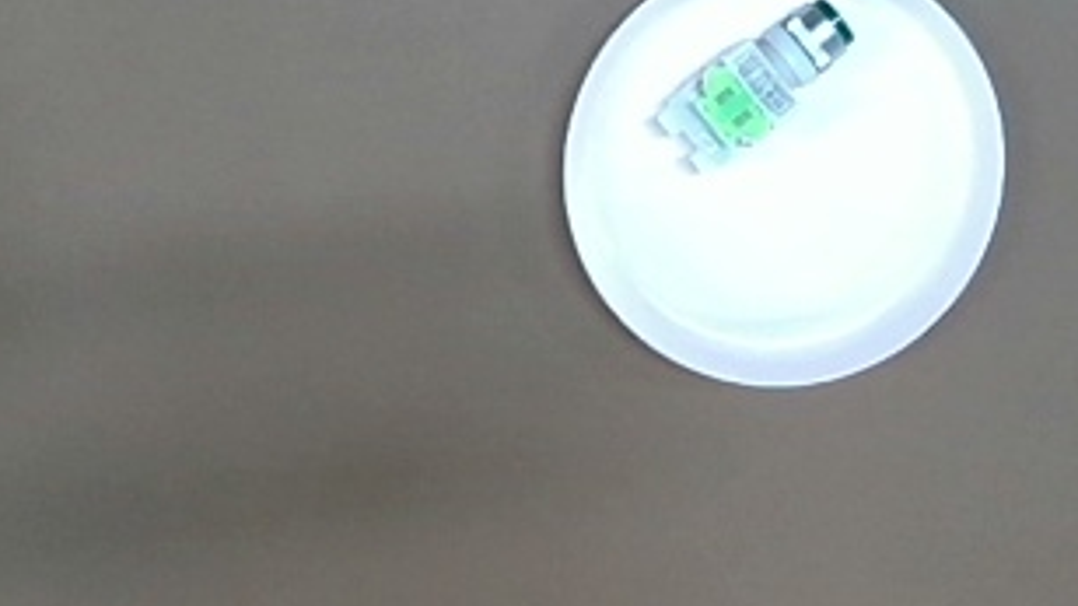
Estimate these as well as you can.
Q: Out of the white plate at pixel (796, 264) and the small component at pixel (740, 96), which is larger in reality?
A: The white plate
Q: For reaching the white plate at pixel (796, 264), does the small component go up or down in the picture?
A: Down
